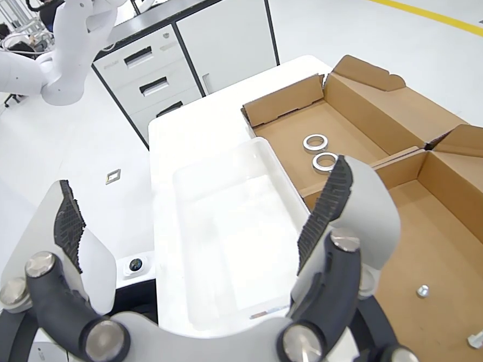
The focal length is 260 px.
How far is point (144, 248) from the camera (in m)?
1.382
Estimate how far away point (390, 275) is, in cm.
35.3
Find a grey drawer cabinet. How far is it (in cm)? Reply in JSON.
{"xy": [175, 63], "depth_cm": 108.4}
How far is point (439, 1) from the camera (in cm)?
204.9
